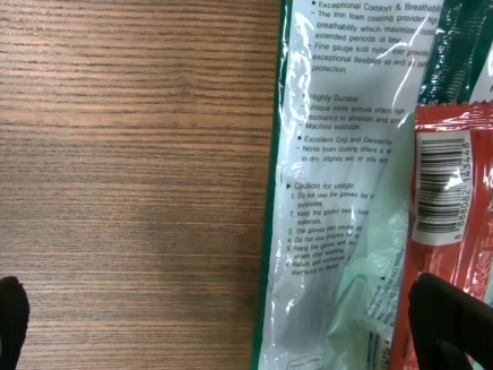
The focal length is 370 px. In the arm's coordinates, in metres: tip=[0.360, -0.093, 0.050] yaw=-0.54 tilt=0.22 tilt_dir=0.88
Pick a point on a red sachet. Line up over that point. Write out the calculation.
Red sachet: at (460, 130)
Going straight down, the gripper lands at: (211, 215)
Error right in the image ≈ 0.065 m
Error up in the image ≈ 0.043 m
Image right, in the arm's axes = (cos(yaw), sin(yaw)) = (cos(-0.54), sin(-0.54)) = (0.858, -0.514)
Image up, in the arm's axes = (-sin(yaw), cos(yaw)) = (0.514, 0.858)
Move = error right × image right + error up × image up = 0.065 × (0.858, -0.514) + 0.043 × (0.514, 0.858) = (0.078, 0.003) m
Goal = tip + move = (0.360, -0.093) + (0.078, 0.003) = (0.438, -0.090) m
Length of the move = √(0.078² + 0.003²) = 0.078 m
Already lined up (within 0.02 m)? 0.078 ≥ 0.02, so no
